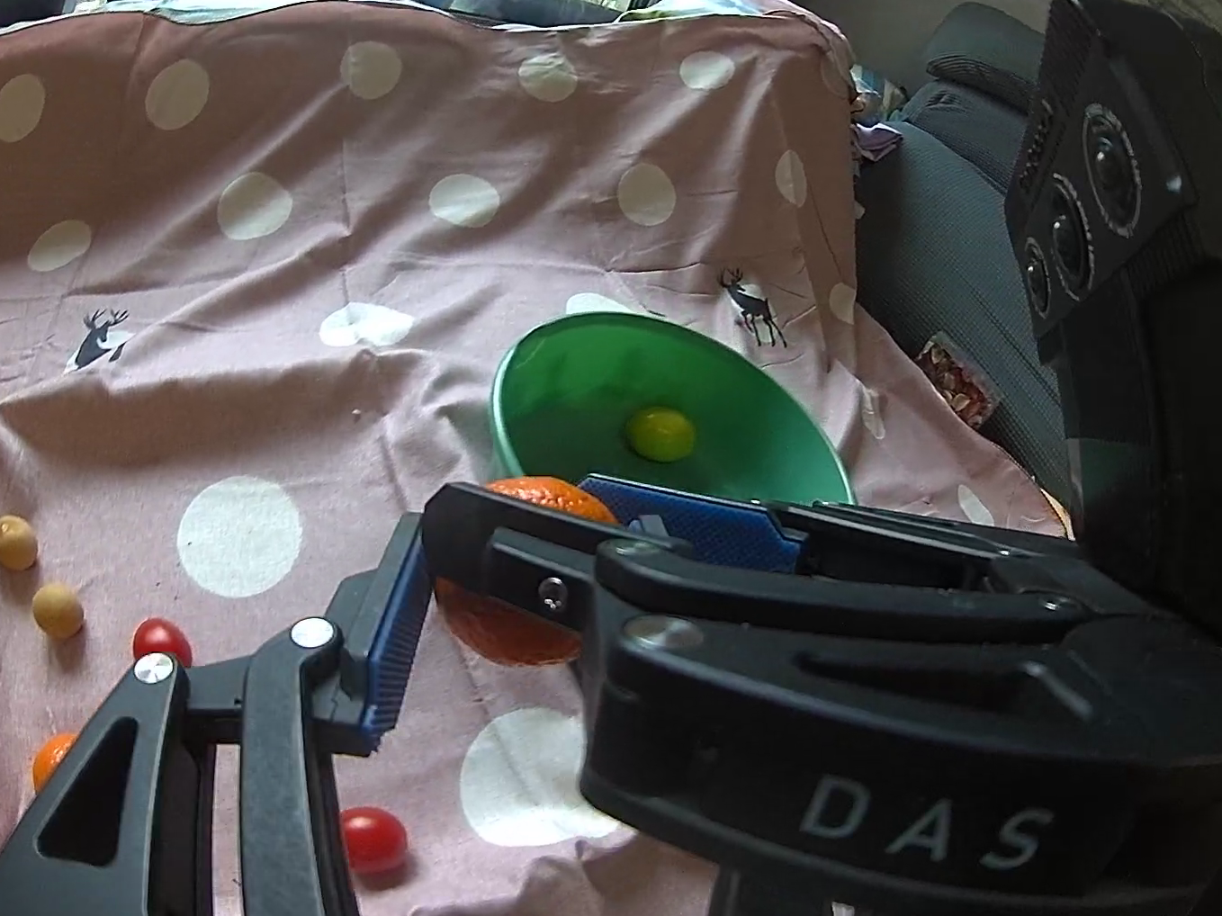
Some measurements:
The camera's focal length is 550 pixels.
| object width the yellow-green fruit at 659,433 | 5 centimeters |
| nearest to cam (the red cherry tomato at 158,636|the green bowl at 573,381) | the red cherry tomato |
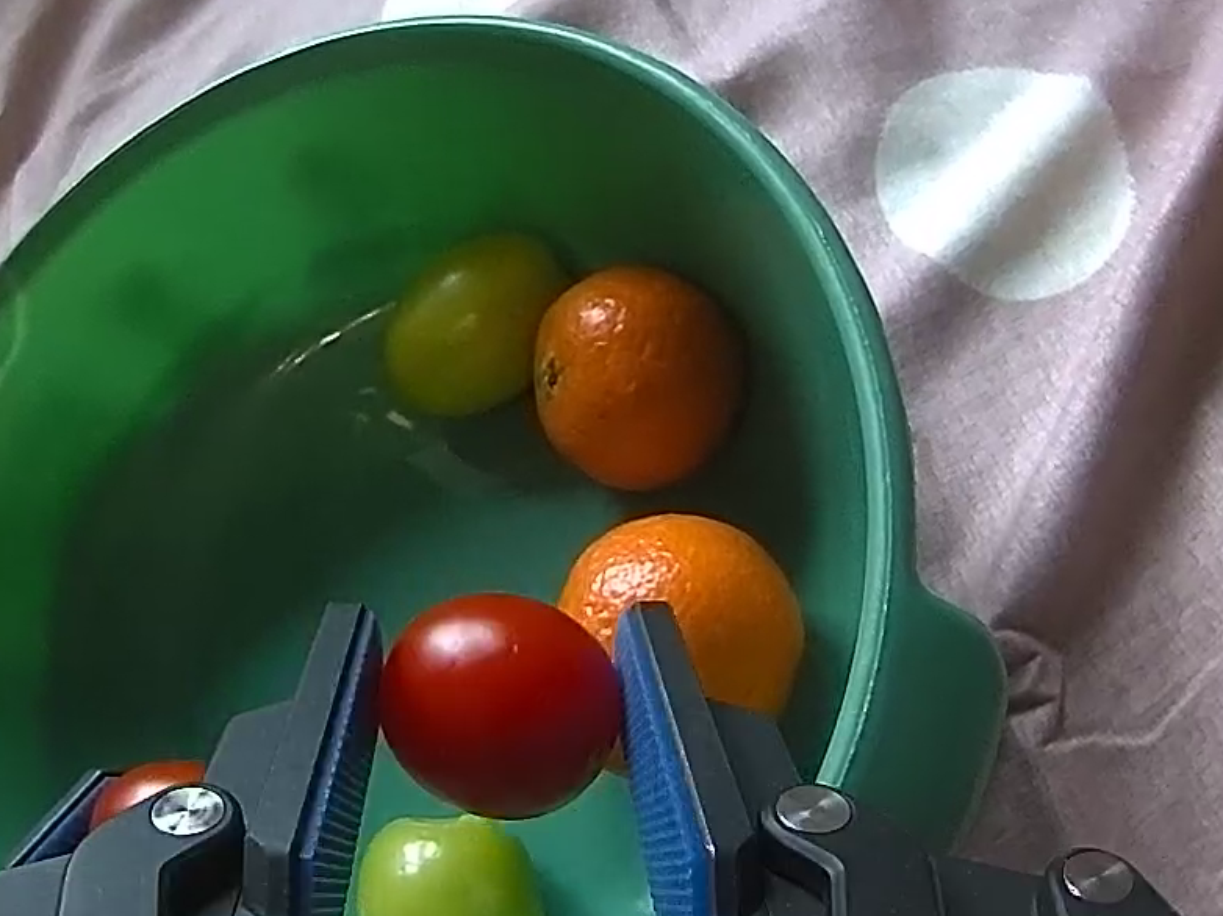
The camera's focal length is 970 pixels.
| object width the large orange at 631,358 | 4 centimeters |
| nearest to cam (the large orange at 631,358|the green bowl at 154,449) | the large orange |
